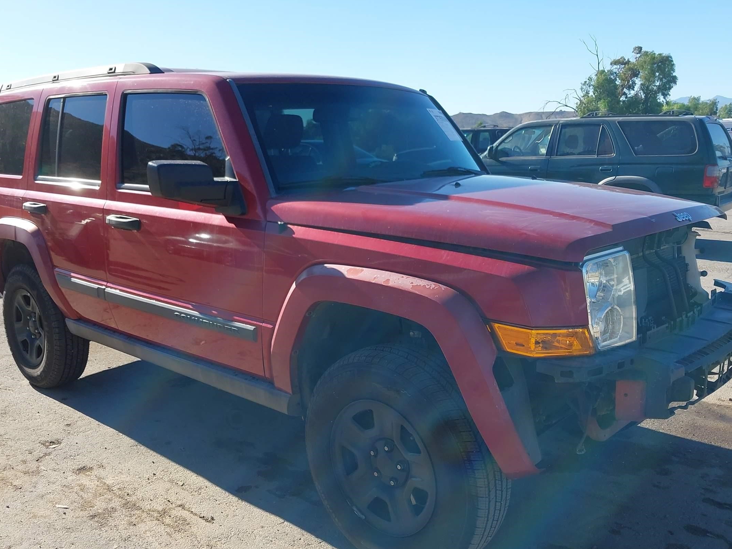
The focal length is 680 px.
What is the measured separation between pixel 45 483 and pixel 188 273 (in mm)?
1359

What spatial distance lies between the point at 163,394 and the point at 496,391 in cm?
304

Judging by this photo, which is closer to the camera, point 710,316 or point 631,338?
point 631,338

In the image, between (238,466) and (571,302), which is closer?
(571,302)

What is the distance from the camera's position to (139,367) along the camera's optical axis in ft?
17.5

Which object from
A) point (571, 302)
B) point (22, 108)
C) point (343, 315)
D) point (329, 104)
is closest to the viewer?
point (571, 302)

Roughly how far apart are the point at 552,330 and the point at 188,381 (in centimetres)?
332

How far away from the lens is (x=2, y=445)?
13.1 ft

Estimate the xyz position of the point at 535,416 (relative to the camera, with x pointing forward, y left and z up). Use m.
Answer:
(2.51, -0.62, -0.52)

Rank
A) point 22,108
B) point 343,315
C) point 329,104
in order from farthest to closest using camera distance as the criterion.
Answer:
point 22,108, point 329,104, point 343,315

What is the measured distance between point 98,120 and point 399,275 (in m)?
2.35

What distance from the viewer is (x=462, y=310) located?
2399 mm

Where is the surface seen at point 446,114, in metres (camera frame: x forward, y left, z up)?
(4.40, -0.52, 1.04)

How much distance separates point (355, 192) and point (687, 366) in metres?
1.56

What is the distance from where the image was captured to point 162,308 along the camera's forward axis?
359cm

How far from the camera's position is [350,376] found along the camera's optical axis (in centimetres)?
273

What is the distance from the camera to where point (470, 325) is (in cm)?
238

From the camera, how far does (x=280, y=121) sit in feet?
11.0

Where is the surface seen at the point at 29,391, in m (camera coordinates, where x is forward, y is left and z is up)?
(4.81, 2.39, -0.83)

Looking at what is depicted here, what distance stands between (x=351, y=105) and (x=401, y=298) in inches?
61.0

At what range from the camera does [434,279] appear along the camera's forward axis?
8.25ft

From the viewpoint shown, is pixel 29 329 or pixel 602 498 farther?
pixel 29 329

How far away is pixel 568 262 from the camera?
92.2 inches
